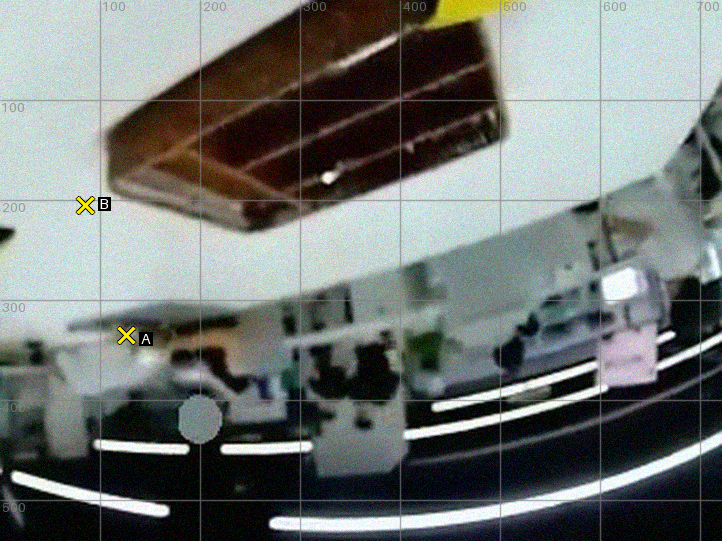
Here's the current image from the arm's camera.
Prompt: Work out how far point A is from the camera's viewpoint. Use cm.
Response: 147

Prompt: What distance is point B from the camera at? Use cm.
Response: 50

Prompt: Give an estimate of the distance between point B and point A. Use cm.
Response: 112

